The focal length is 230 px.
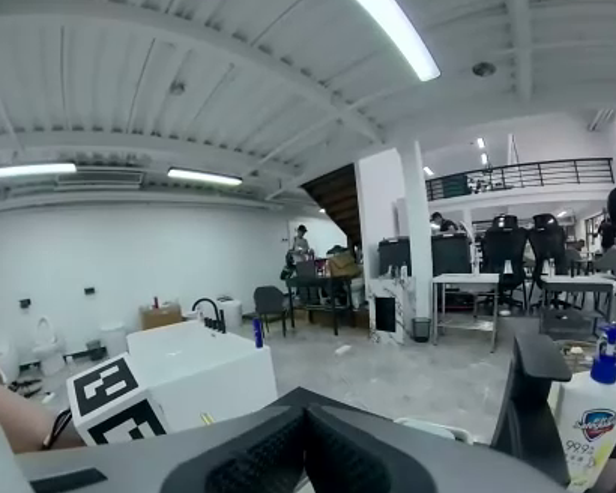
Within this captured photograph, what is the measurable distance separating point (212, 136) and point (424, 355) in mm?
4267

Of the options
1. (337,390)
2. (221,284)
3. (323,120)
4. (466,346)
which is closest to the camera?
(337,390)

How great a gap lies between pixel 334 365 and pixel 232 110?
350.0cm

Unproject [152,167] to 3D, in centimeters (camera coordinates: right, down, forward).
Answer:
(-275.8, -152.6, 363.5)

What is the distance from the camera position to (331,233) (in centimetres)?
725.4

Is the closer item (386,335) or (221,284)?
(386,335)

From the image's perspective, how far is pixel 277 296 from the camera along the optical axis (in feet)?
11.899

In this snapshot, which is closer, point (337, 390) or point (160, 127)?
point (337, 390)

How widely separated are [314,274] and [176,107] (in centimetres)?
362.4

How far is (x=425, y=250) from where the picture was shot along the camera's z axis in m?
3.137

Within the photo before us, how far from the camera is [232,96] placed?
2.559m

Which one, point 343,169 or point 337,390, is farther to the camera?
point 343,169

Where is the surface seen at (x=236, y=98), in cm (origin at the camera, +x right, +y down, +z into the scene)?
(-85.3, -186.2, 260.5)

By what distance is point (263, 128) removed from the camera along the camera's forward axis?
3.363 metres

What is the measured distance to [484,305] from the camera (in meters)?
3.012

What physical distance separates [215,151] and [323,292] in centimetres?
320.1

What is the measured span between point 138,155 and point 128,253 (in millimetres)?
2011

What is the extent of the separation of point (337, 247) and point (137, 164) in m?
4.620

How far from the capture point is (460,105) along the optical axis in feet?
9.078

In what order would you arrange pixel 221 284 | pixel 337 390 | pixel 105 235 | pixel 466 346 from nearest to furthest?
pixel 337 390
pixel 466 346
pixel 105 235
pixel 221 284

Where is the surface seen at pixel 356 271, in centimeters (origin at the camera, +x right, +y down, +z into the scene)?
(96.4, 47.4, 441.0)

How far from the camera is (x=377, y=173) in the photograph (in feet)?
15.126

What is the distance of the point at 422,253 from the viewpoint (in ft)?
10.367
